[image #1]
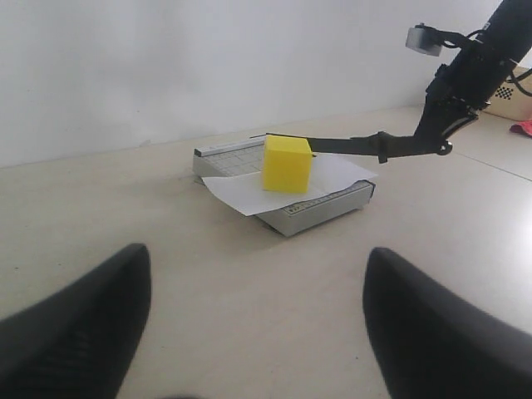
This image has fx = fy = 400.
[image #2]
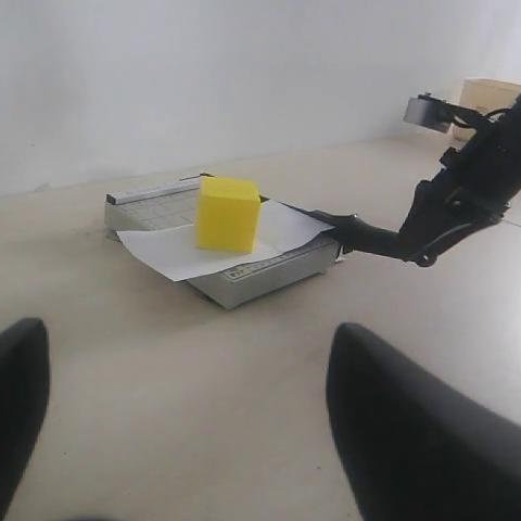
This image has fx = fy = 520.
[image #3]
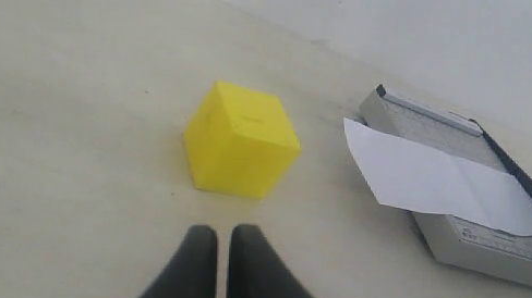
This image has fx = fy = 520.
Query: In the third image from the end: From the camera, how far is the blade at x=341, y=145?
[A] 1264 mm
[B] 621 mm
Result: [B] 621 mm
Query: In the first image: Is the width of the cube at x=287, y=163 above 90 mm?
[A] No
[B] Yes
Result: [A] No
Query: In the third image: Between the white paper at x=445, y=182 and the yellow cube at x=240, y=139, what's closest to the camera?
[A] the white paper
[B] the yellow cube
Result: [B] the yellow cube
